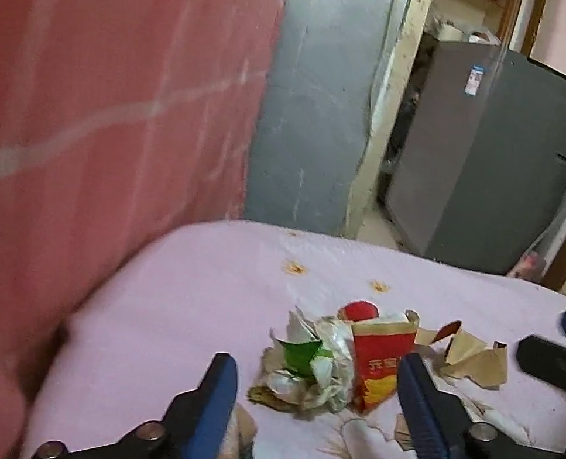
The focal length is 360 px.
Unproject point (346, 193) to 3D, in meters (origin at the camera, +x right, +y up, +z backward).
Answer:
(0.123, 0.072, -0.689)

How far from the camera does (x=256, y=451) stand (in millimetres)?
115

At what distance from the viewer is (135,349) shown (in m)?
0.147

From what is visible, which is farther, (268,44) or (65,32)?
(268,44)

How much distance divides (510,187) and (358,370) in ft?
3.769

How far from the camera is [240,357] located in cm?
15.4

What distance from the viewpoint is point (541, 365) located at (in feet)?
0.397

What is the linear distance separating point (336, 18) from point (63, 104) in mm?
559

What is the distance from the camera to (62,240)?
0.137 meters

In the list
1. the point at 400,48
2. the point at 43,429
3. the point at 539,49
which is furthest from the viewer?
the point at 539,49

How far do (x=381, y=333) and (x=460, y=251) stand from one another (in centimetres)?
116.7

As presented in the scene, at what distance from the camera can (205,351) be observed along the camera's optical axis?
15.3 cm

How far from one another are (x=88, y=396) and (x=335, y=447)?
0.345ft

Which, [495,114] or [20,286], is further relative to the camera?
[495,114]

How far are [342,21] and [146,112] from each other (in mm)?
497

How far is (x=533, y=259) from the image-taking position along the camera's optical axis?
1.057 meters

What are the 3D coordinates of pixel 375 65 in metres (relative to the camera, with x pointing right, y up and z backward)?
(0.155, 0.292, -0.572)

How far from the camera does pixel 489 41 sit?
4.867ft

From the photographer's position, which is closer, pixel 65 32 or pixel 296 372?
pixel 65 32

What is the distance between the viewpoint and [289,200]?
699mm

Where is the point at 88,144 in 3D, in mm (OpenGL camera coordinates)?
(-80, 37, -130)

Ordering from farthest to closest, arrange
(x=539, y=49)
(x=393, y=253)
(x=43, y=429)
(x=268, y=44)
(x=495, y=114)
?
(x=539, y=49)
(x=495, y=114)
(x=268, y=44)
(x=393, y=253)
(x=43, y=429)

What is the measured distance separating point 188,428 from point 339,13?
2.056ft
